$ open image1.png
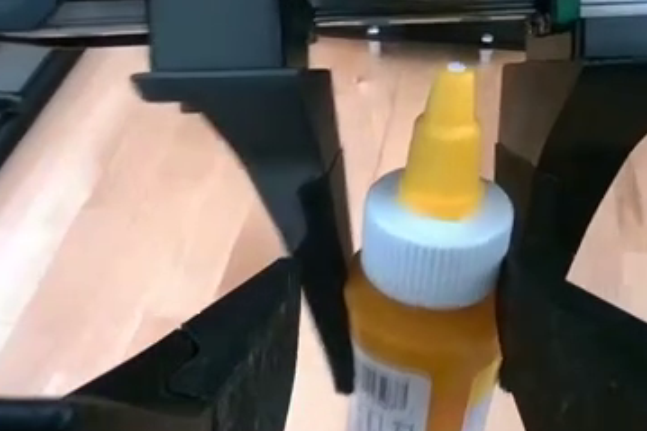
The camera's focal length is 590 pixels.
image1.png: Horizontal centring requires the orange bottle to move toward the left.
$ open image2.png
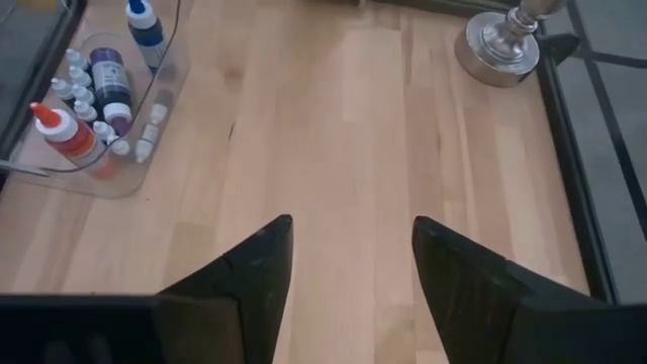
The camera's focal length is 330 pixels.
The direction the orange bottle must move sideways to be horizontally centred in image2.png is right.
